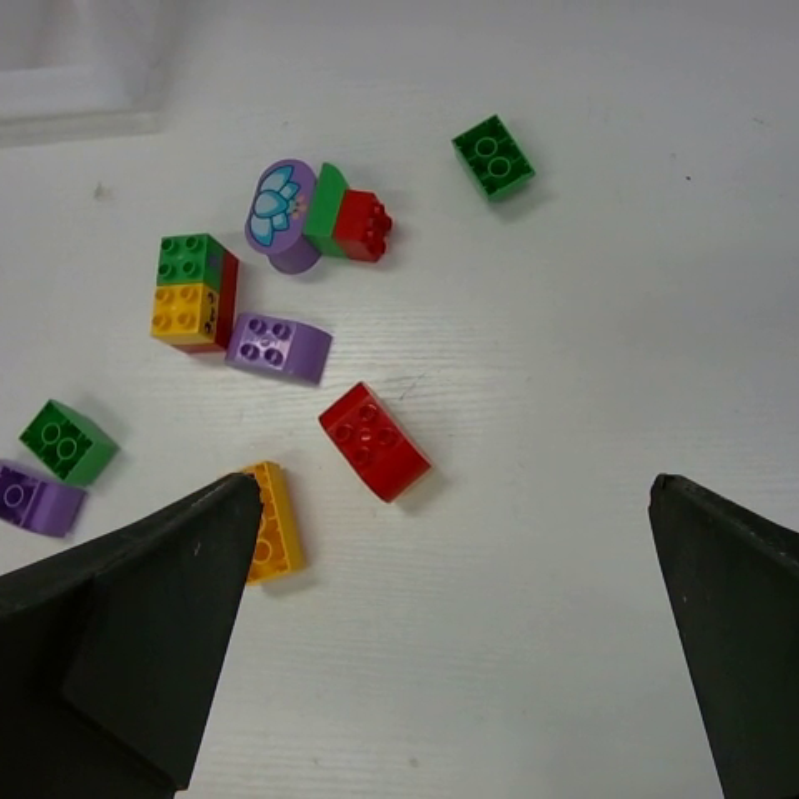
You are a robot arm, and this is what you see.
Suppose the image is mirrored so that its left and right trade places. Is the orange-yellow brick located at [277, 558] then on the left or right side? right
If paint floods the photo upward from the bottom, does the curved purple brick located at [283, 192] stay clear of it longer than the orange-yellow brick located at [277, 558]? yes
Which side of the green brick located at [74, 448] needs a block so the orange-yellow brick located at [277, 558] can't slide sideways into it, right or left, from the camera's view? right
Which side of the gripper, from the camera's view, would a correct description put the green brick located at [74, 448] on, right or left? left
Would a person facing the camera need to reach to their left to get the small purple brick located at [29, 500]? no
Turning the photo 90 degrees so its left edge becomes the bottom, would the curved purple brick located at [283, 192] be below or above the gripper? below
